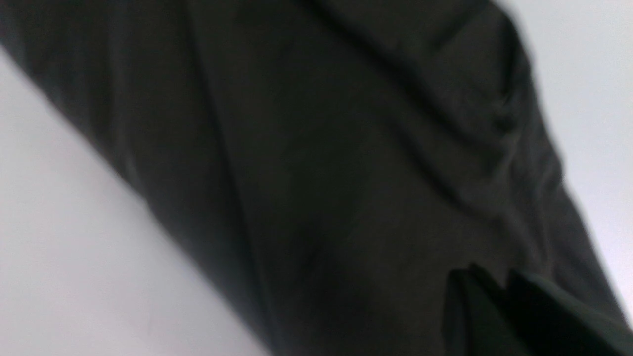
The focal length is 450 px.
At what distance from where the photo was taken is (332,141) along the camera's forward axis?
267 mm

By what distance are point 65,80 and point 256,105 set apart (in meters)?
0.116

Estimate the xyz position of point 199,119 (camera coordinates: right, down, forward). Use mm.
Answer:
(-75, -40, 269)

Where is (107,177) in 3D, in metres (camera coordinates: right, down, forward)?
(-0.130, -0.005, 0.270)

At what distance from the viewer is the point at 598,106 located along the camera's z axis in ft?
0.855

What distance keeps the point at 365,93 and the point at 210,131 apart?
0.095m

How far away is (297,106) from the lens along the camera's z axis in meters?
0.270

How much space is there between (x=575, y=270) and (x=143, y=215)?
251mm

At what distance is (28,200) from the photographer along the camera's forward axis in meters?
0.276

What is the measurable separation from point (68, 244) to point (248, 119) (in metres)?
0.131

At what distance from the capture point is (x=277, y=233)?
0.259m

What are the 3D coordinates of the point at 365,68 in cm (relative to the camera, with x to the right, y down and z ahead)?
(2.4, -7.0, 26.8)

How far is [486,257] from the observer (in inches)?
10.19

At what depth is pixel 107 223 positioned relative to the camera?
0.269 metres

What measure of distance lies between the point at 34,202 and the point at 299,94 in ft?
0.575

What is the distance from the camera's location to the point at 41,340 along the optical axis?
0.267 m

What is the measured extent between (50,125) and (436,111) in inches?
9.16

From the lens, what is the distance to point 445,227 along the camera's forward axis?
10.23 inches
